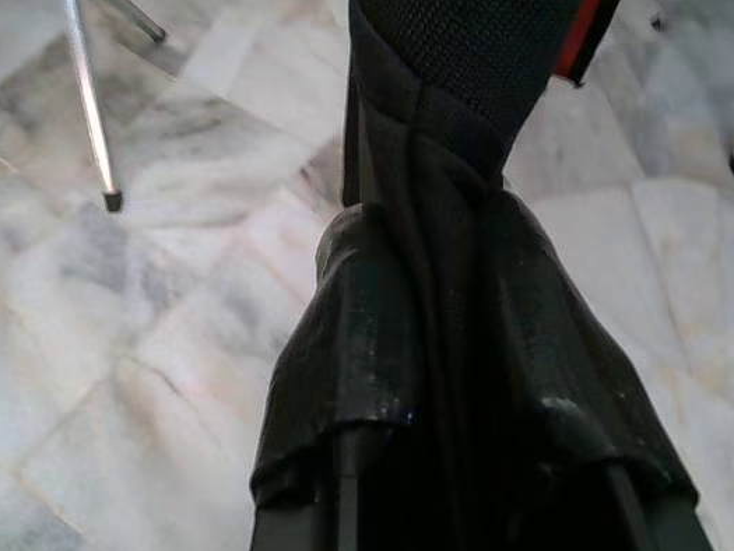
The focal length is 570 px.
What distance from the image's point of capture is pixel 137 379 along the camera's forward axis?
31.73 inches

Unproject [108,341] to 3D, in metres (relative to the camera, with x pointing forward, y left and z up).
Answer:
(0.833, 0.383, -0.098)

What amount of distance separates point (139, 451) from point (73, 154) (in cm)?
56.7

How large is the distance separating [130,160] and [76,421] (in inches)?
18.51

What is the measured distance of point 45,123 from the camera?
41.33 inches

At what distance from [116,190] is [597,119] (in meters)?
0.88

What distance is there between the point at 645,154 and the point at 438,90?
3.614 feet

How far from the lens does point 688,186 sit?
100.3 centimetres

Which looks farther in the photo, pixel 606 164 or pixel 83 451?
pixel 606 164

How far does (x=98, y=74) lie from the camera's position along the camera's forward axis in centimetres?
112.1

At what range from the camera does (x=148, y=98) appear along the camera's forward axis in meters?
1.09

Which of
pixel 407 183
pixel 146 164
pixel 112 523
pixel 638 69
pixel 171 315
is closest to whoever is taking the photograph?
pixel 407 183

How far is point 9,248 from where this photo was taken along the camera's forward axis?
90.7 centimetres

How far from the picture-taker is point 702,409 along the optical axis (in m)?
0.81

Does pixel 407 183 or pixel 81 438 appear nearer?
pixel 407 183

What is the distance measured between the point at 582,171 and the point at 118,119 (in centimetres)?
86.2

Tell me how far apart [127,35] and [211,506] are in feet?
3.22

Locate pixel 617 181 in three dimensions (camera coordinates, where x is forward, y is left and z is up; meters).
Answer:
(1.004, -0.439, 0.166)

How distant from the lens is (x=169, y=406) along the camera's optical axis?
0.79 m

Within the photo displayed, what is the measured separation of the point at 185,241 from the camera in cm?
92.1

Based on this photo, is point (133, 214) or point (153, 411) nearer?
point (153, 411)

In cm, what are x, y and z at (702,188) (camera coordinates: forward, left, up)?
(100.1, -58.7, 15.3)

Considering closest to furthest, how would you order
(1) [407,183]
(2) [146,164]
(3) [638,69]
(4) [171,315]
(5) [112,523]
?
(1) [407,183]
(5) [112,523]
(4) [171,315]
(2) [146,164]
(3) [638,69]
